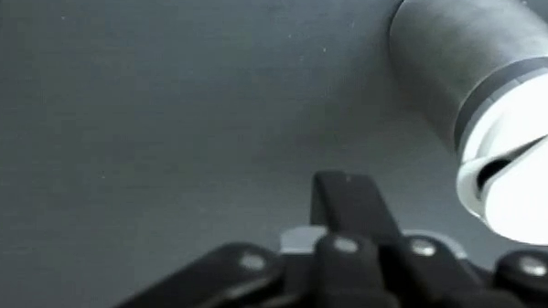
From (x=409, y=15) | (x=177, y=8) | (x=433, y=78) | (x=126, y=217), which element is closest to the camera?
(x=433, y=78)

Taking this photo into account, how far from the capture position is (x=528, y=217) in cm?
32.1

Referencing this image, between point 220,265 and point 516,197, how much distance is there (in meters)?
0.230

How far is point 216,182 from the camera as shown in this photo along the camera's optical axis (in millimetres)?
598

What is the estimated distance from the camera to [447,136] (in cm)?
37.0

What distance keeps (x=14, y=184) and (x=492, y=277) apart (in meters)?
0.551

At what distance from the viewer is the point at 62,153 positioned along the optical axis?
1.928ft

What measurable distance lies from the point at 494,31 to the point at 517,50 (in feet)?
0.102

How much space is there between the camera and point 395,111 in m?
0.567

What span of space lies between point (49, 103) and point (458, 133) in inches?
14.36

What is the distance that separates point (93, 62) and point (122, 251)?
188 millimetres

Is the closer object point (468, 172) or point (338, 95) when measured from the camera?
point (468, 172)

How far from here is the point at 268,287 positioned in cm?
11.8

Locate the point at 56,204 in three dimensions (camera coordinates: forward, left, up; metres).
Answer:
(0.611, 0.203, -0.047)

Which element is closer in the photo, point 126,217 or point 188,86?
point 188,86

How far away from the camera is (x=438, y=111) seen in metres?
0.387

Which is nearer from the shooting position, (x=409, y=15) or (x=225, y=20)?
(x=409, y=15)

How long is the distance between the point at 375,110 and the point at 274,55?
0.097 meters

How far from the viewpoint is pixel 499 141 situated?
0.314m

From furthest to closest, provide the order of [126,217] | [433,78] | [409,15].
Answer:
[126,217]
[409,15]
[433,78]

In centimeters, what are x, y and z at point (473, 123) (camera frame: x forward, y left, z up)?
(31.9, -9.2, 1.4)

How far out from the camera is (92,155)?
0.589 meters

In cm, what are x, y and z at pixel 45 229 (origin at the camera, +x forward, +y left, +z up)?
(62.3, 21.7, -7.2)
